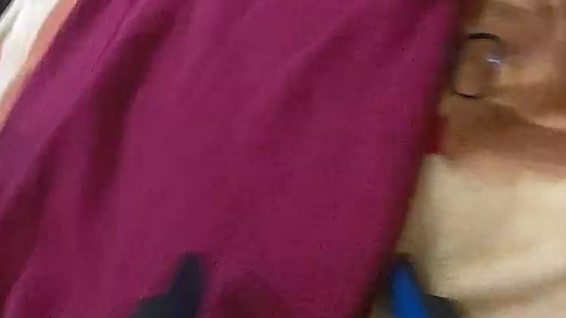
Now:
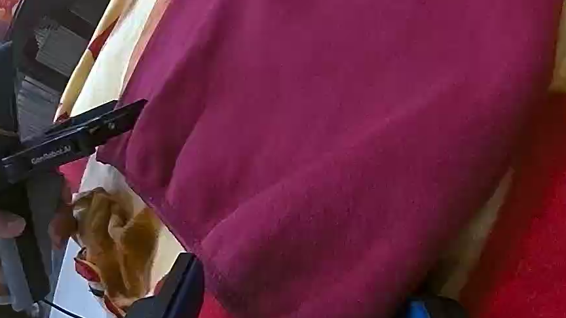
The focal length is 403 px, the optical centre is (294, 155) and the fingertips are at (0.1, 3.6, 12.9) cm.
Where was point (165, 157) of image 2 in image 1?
out of view
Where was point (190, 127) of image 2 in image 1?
[19, 271]
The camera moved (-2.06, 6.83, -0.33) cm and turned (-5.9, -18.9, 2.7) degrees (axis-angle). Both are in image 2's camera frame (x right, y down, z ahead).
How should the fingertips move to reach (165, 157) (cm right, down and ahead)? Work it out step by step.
In image 1: out of view, so can't triangulate
Depth ~ 21.6 cm
Right of the camera ~ -7.2 cm
Down from the camera ~ 0.1 cm
From the fingertips = (right, down, depth) - fingertips = (-7.2, 0.1, 21.6) - (0.1, 3.6, 12.9) = (-7.3, -3.5, 8.7) cm
Would the fingertips close on that exact spot? no
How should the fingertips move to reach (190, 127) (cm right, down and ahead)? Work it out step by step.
In image 1: (19, 271)
Lens distortion: too large to triangulate
Depth ~ 21.4 cm
Right of the camera ~ -5.7 cm
Down from the camera ~ -1.5 cm
From the fingertips = (right, down, depth) - fingertips = (-5.7, -1.5, 21.4) - (0.1, 3.6, 12.9) = (-5.8, -5.1, 8.5) cm
Would the fingertips close on that exact spot? no
